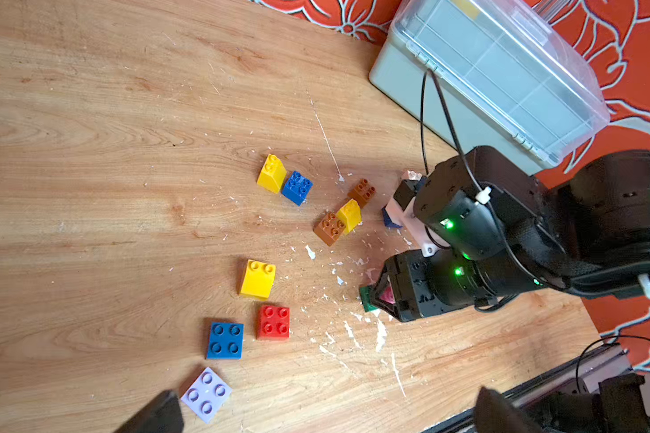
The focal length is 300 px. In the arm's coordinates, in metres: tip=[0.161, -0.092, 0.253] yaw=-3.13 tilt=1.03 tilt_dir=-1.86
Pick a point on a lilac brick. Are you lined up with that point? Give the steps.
Lilac brick: pixel (206, 394)
Going straight down, the gripper lands at: (220, 404)
Error right in the picture: about -0.013 m
Error up in the picture: about 0.008 m
Picture right, in the arm's axes = (cos(yaw), sin(yaw)) = (cos(-3.13), sin(-3.13)) = (-1.000, -0.012)
Picture up, in the arm's axes = (-sin(yaw), cos(yaw)) = (0.012, -1.000)
Move = error right * picture right + error up * picture up = -0.013 * (-1.000, -0.012) + 0.008 * (0.012, -1.000) = (0.013, -0.008) m
New position = tip + move = (0.161, -0.092) + (0.013, -0.008) = (0.174, -0.100) m
Distance to move = sqrt(0.013^2 + (-0.008)^2) = 0.015 m
Lined up (within 0.02 m)? 0.015 < 0.02, so yes
